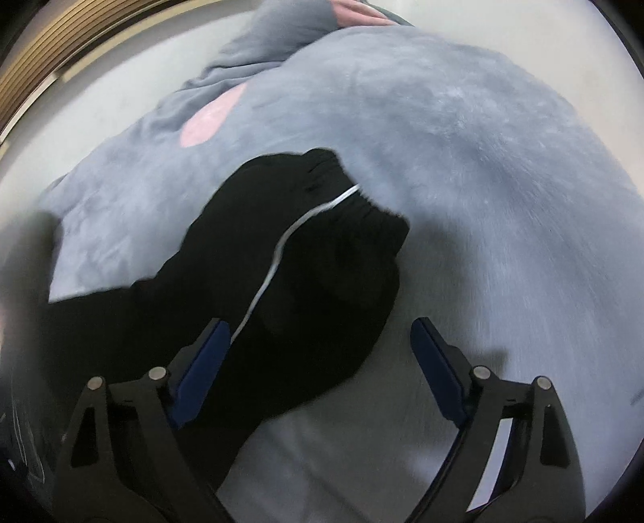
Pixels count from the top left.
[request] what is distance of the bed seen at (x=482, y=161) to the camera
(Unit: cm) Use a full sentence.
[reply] Seen from the camera, the bed seen at (x=482, y=161) lies at a depth of 13.7 cm.
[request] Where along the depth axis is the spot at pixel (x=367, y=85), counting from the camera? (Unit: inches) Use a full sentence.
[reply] From the lens, the spot at pixel (x=367, y=85) is about 7.3 in away.
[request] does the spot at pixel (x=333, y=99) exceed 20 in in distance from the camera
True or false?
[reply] False.
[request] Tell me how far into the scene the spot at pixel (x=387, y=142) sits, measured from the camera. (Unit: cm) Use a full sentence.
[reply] From the lens, the spot at pixel (x=387, y=142) is about 17.1 cm away.
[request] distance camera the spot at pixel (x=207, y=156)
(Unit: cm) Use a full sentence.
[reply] From the lens, the spot at pixel (x=207, y=156) is about 27.0 cm away.
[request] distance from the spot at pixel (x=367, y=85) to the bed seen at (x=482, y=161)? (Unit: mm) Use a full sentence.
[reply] The vector from the spot at pixel (x=367, y=85) to the bed seen at (x=482, y=161) has a length of 127 mm.
